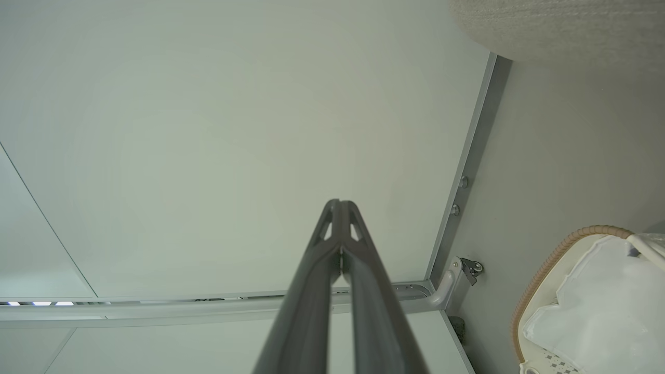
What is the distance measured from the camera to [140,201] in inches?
25.66

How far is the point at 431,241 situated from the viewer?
848mm

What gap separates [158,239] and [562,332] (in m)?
0.93

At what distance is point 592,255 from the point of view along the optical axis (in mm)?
334

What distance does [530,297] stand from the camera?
39.8 centimetres

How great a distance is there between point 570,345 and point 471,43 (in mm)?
604

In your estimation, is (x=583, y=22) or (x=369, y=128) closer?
(x=583, y=22)

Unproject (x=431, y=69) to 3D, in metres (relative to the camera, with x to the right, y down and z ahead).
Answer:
(0.228, -0.271, 0.577)

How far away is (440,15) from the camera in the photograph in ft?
1.72

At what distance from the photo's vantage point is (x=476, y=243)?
2.478 ft

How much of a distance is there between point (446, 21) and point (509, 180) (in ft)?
1.32

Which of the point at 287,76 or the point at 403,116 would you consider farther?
the point at 403,116

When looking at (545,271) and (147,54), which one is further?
(147,54)

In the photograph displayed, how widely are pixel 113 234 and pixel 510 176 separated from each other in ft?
3.48

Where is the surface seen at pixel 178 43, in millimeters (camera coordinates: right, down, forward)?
(-310, -293, 503)

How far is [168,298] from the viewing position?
0.83 m

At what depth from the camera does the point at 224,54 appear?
1.720ft

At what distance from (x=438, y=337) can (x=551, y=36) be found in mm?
794

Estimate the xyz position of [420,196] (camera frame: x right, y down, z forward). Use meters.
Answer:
(0.260, 0.027, 0.752)

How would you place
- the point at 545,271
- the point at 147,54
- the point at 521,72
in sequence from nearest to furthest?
the point at 545,271 → the point at 147,54 → the point at 521,72

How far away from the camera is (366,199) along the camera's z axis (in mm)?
740

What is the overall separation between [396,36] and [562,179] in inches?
17.44

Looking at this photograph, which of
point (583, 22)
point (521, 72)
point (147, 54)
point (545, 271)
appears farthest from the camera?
point (521, 72)
